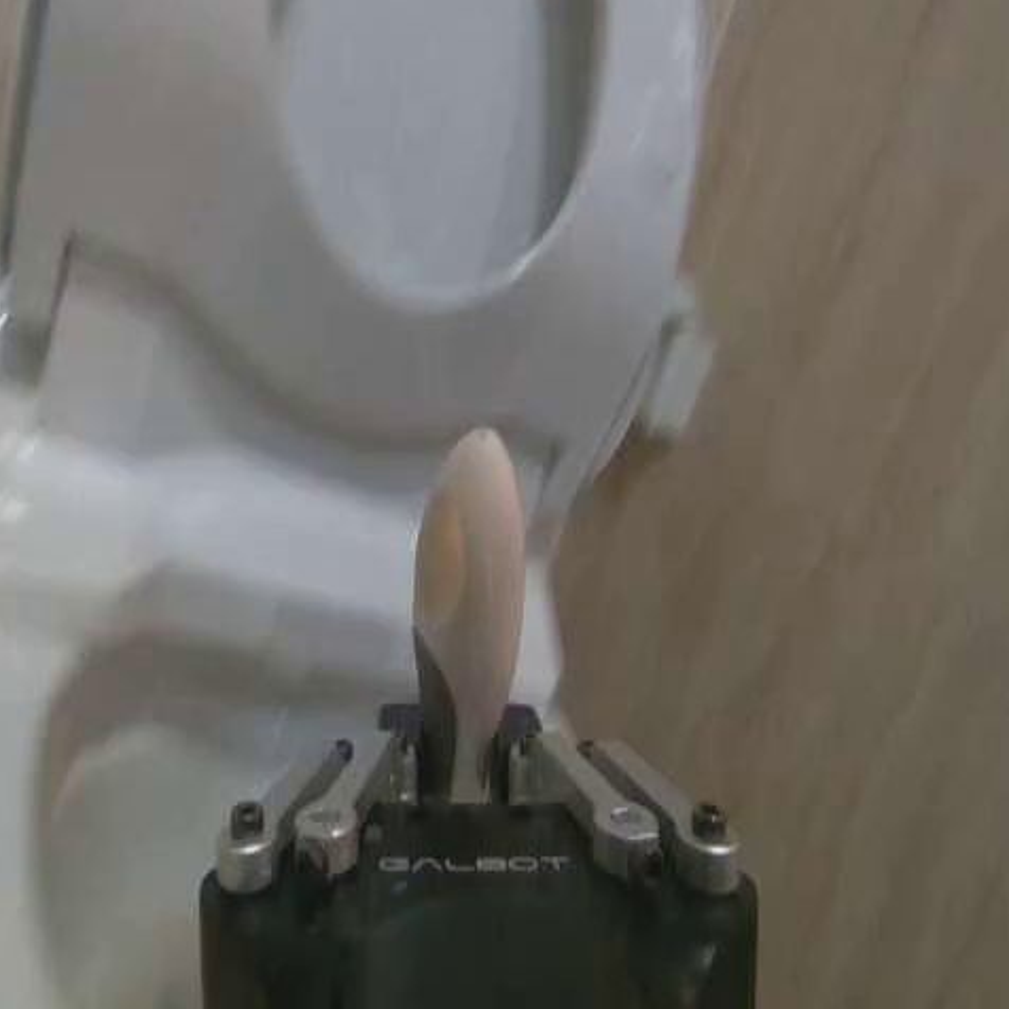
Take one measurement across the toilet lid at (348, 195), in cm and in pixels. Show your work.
Physical size: about 37.3 cm
Edges: (22, 161), (682, 230)
Apparent size = sqrt((682 - 22)^2 + (230 - 161)^2) = 664 px
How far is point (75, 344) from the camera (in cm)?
36.8
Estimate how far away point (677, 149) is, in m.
0.429
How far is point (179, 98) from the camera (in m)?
0.329
